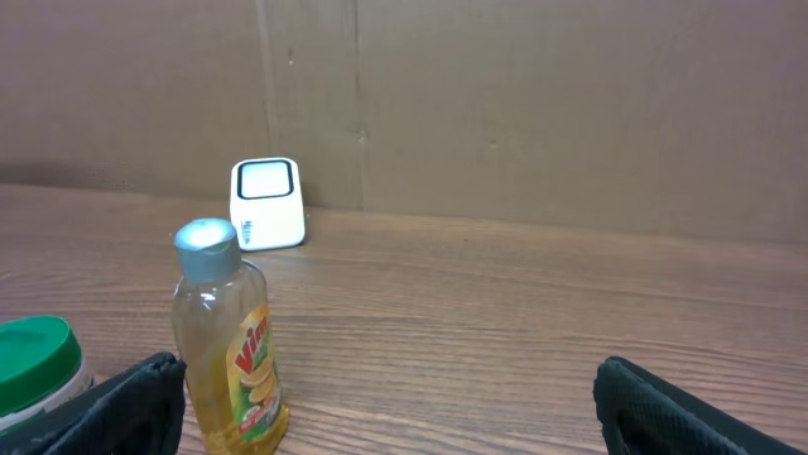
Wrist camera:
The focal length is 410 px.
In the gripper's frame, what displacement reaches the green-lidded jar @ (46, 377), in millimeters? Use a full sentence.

It's 186mm to the left, 90mm down and 88mm forward in the gripper's frame.

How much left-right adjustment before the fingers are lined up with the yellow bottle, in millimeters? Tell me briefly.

I'd say 98mm to the left.

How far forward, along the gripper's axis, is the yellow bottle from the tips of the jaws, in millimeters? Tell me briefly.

Something like 108mm.

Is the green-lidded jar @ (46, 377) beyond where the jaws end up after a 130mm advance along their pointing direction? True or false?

False

